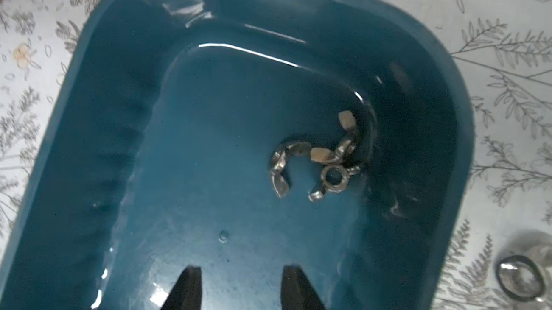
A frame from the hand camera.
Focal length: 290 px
Operator: How far is the storage box near (101, 130) beyond where the jaws currently end, along the gripper axis (cm)?
Robot: 7.1
Operator: For alignment with the storage box near (101, 130), would you move the gripper left or right?
Robot: left
Operator: What up/down adjustment of the end effector, in its own frame, centers it on the storage box near (101, 130) (cm)?
Robot: up 1.5
